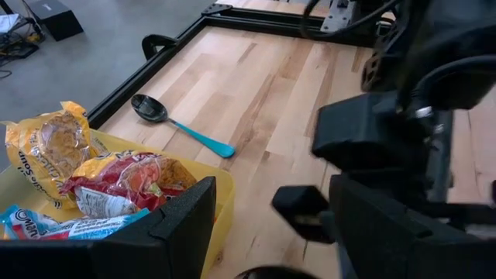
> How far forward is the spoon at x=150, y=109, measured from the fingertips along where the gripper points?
I'd say 30.0 cm.
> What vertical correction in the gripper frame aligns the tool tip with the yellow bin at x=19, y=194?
Move 10.2 cm down.
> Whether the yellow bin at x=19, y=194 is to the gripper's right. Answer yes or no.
no
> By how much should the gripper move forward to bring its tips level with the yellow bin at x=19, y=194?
Estimated 15.6 cm.
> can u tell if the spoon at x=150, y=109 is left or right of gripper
The spoon at x=150, y=109? left.
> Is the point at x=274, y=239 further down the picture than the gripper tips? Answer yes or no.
Yes.
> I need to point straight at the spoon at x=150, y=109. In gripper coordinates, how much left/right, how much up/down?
It's 17.2 cm left and 3.3 cm down in the gripper's frame.
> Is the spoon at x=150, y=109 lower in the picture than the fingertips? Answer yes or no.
No.
